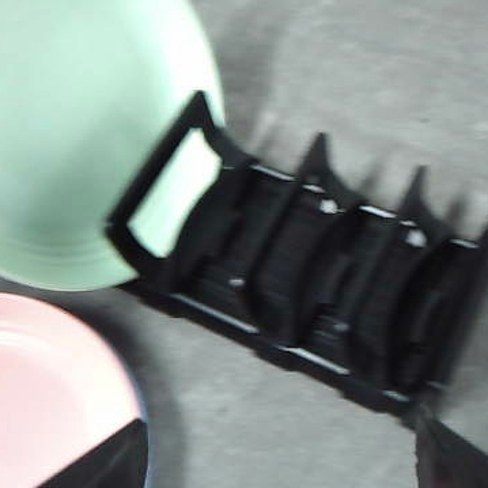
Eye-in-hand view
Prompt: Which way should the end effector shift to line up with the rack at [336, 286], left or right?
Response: Right

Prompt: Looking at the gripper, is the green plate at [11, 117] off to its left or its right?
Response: Left

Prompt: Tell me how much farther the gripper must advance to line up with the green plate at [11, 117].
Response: 8.9 in

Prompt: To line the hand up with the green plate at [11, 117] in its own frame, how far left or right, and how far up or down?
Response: Left 5.5 in, then up 1.6 in

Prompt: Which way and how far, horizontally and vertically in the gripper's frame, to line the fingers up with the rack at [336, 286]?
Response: Right 1.3 in, then down 2.1 in

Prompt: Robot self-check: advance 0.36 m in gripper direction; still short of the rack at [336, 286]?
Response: No

